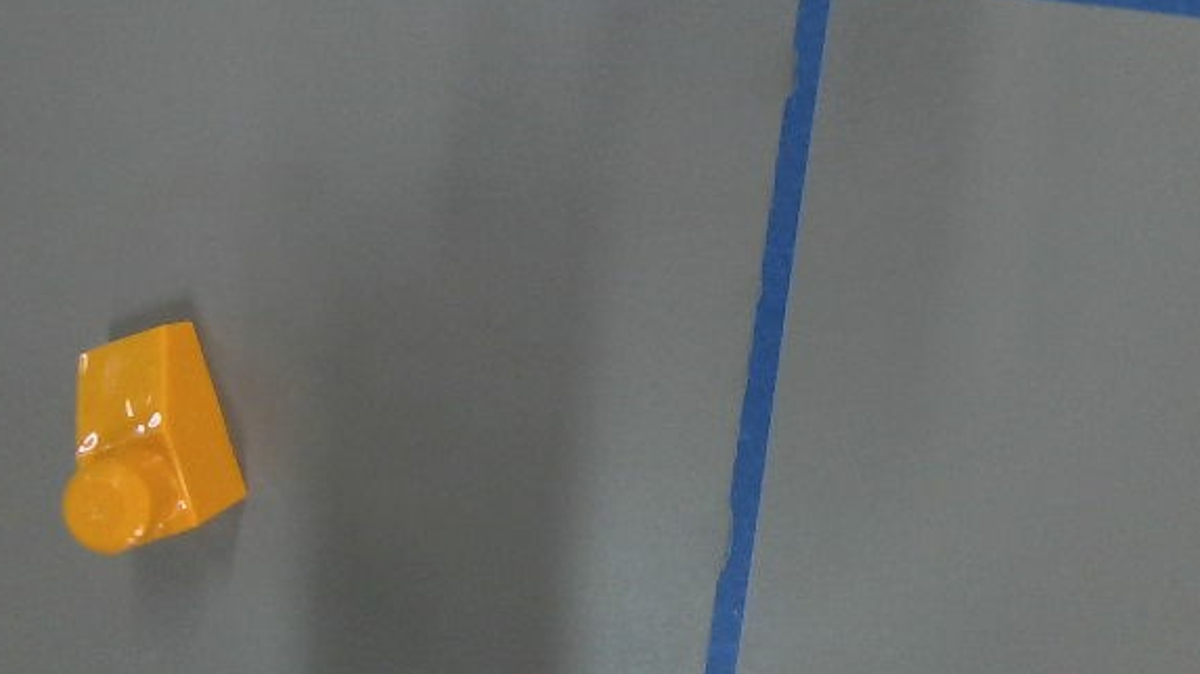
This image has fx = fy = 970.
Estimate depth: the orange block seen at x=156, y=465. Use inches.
roughly 11.6in

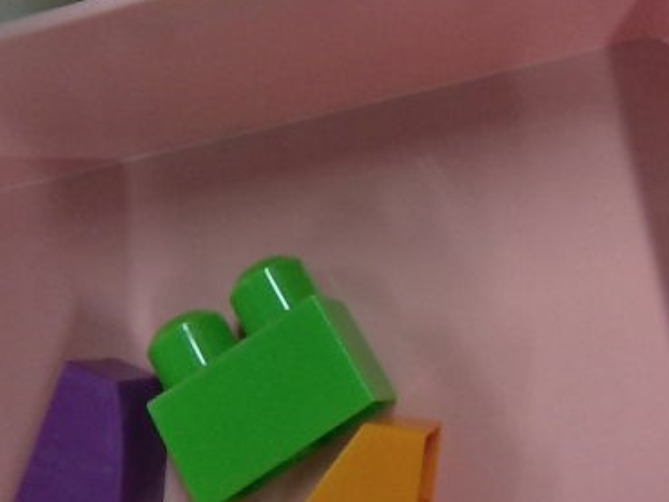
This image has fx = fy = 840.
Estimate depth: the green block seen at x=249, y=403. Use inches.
roughly 10.0in

